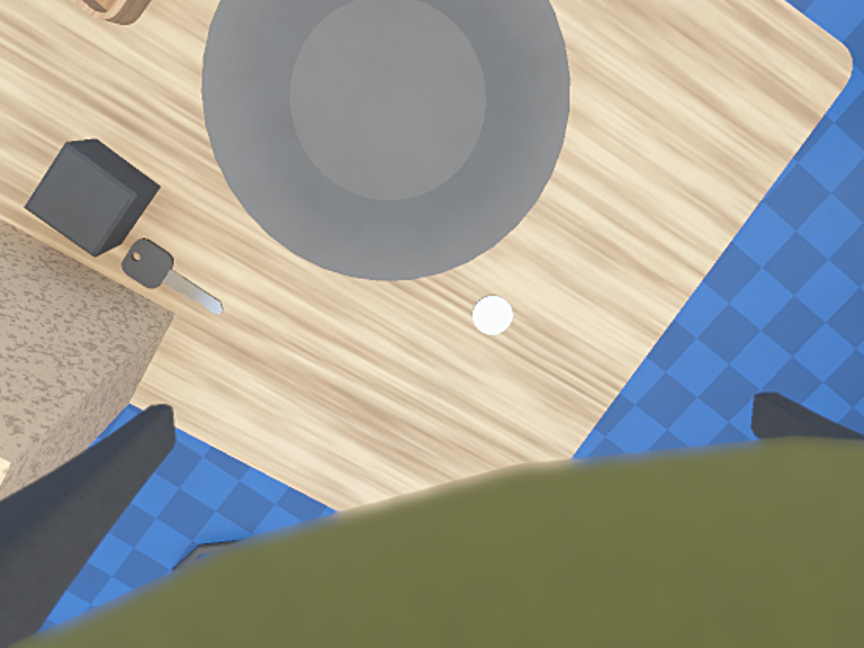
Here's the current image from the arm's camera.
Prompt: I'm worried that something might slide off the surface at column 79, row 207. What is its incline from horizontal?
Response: 0 deg

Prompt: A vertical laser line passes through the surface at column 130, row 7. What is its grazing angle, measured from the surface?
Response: 1 deg

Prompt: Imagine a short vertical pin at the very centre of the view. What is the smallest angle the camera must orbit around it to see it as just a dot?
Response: 17 deg

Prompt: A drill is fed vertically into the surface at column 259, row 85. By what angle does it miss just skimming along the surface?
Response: 61 deg

